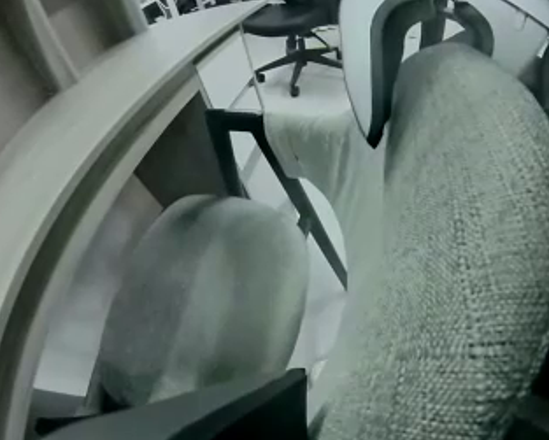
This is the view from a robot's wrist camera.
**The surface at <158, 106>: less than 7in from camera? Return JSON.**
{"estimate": false}

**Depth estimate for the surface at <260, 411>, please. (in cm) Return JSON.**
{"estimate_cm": 6.4}

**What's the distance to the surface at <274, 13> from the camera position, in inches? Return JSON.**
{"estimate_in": 57.2}

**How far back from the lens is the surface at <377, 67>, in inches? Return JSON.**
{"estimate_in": 5.1}

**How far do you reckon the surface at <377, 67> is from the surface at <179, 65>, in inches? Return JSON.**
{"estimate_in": 13.9}

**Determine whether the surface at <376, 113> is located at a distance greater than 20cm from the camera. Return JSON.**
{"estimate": false}

